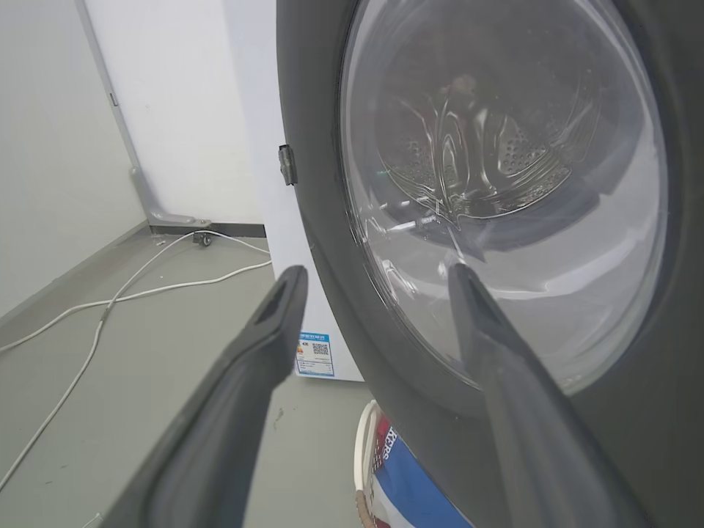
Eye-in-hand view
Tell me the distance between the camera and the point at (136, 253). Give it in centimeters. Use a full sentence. The picture puts the point at (136, 253) at a depth of 121.9 cm.
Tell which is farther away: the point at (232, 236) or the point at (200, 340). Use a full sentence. For the point at (232, 236) versus the point at (200, 340), the deeper object is the point at (232, 236).
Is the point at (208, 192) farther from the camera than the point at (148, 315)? yes
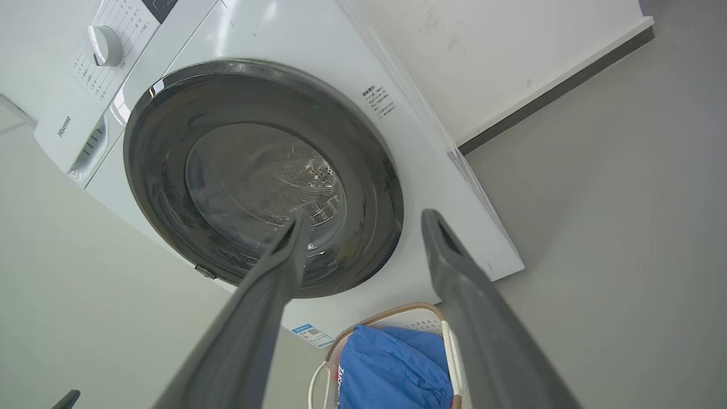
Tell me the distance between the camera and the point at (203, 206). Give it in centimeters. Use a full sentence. The picture puts the point at (203, 206) at a depth of 55.9 cm.
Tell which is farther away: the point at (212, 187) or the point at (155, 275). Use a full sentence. For the point at (212, 187) versus the point at (155, 275), the deeper object is the point at (155, 275).
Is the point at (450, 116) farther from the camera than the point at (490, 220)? yes
